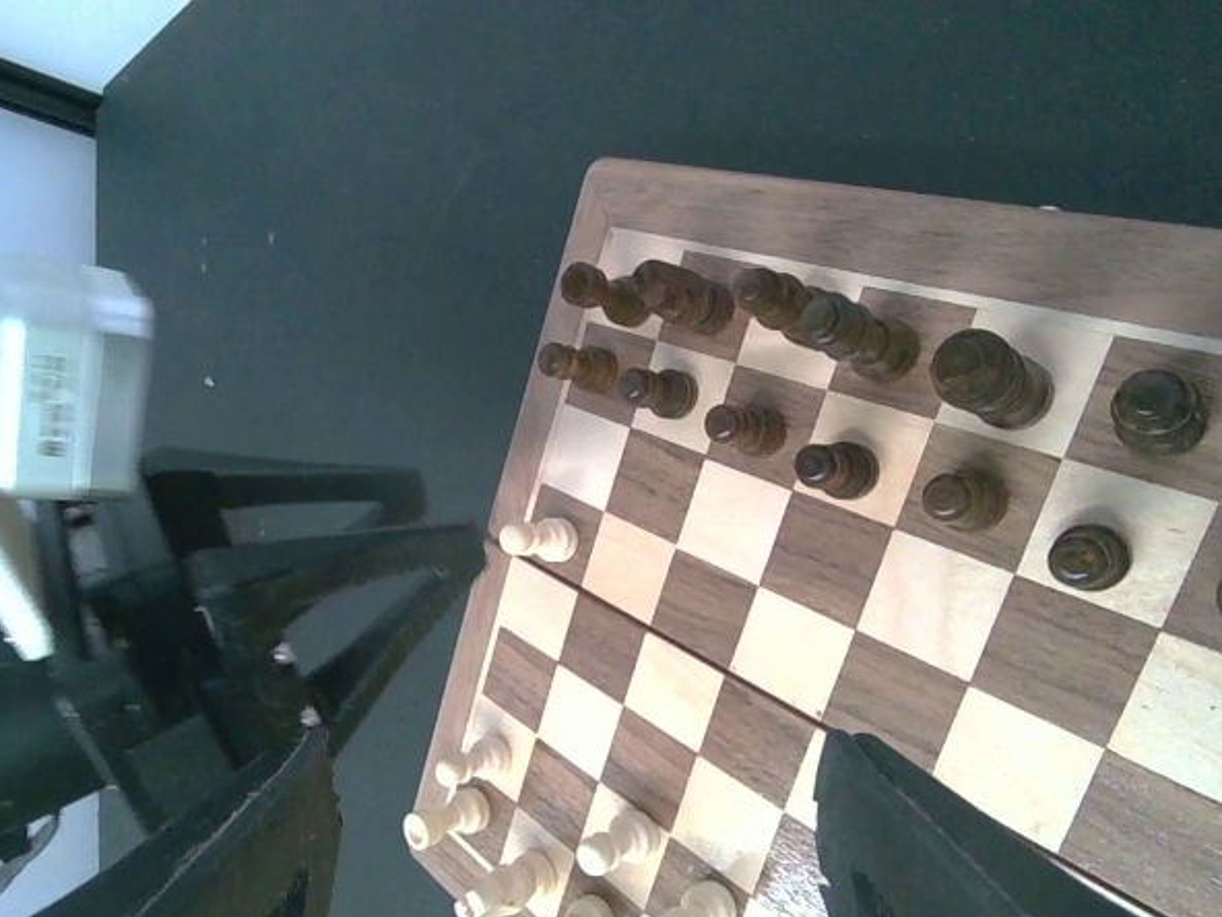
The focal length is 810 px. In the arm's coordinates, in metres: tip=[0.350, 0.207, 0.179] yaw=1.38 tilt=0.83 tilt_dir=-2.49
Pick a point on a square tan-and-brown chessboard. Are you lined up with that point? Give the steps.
Square tan-and-brown chessboard: at (733, 614)
Spot straight below the gripper: (932, 652)
Offset right in the picture ≈ -0.056 m
Offset up in the picture ≈ 0.007 m
Picture right, in the arm's axes = (cos(yaw), sin(yaw)) = (cos(1.38), sin(1.38)) = (0.190, 0.982)
Picture up, in the arm's axes = (-sin(yaw), cos(yaw)) = (-0.982, 0.190)
Move = offset right · picture right + offset up · picture up = -0.056 · (0.190, 0.982) + 0.007 · (-0.982, 0.190) = (-0.018, -0.054) m
Goal = tip + move = (0.350, 0.207) + (-0.018, -0.054) = (0.332, 0.153) m
Length of the move = √((-0.018)² + (-0.054)²) = 0.057 m
Lined up (within 0.02 m)? 0.057 ≥ 0.02, so no
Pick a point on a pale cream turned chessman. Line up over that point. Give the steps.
Pale cream turned chessman: at (550, 542)
Spot straight below the gripper: (932, 652)
Offset right in the picture ≈ -0.126 m
Offset up in the picture ≈ 0.030 m
Picture right, in the arm's axes = (cos(yaw), sin(yaw)) = (cos(1.38), sin(1.38)) = (0.190, 0.982)
Picture up, in the arm's axes = (-sin(yaw), cos(yaw)) = (-0.982, 0.190)
Move = offset right · picture right + offset up · picture up = -0.126 · (0.190, 0.982) + 0.030 · (-0.982, 0.190) = (-0.053, -0.118) m
Goal = tip + move = (0.350, 0.207) + (-0.053, -0.118) = (0.297, 0.089) m
Length of the move = √((-0.053)² + (-0.118)²) = 0.129 m
Lined up before moving (within 0.02 m)? 0.129 ≥ 0.02, so no
